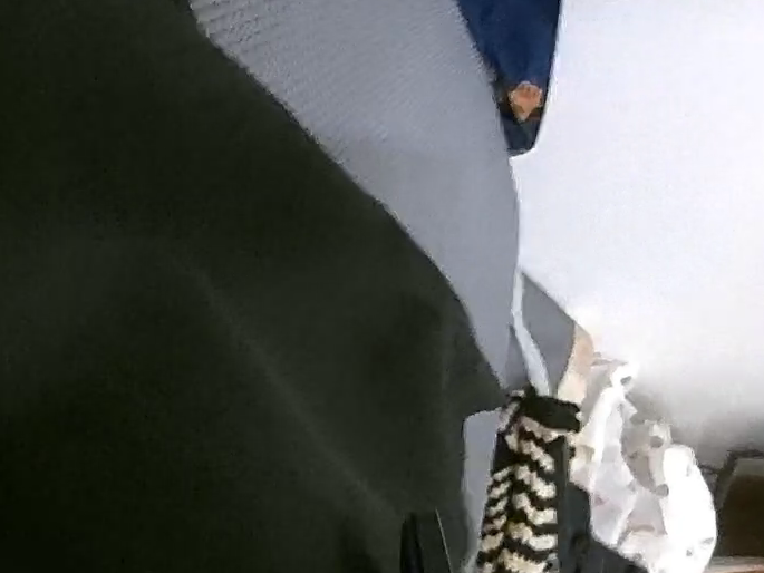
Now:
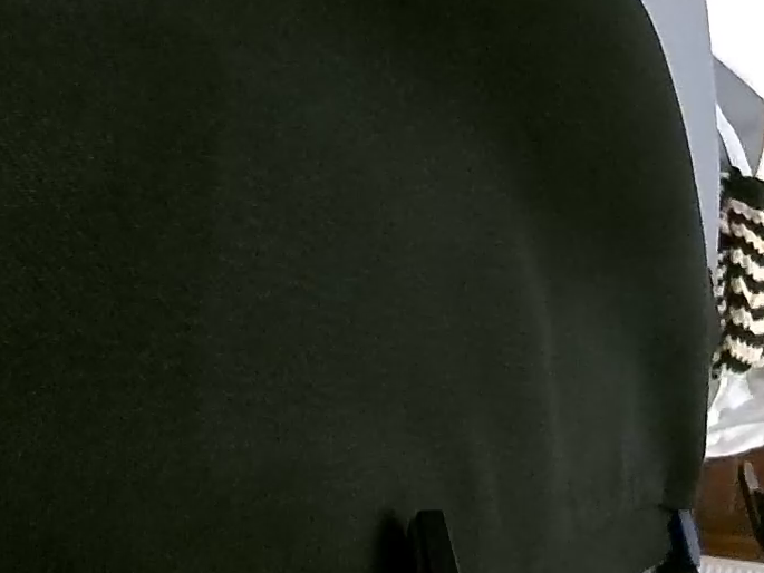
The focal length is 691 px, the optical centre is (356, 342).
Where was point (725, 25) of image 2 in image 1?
[545, 249]
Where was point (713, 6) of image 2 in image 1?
[528, 223]
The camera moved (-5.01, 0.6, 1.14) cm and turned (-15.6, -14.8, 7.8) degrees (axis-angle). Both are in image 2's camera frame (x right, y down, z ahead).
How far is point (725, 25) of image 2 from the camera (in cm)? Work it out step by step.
In image 1: (545, 249)
Lens distortion: too large to triangulate
Estimated depth ≈ 75.6 cm
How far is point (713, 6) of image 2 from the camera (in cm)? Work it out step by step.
In image 1: (528, 223)
Lens distortion: too large to triangulate
Estimated depth ≈ 73.0 cm
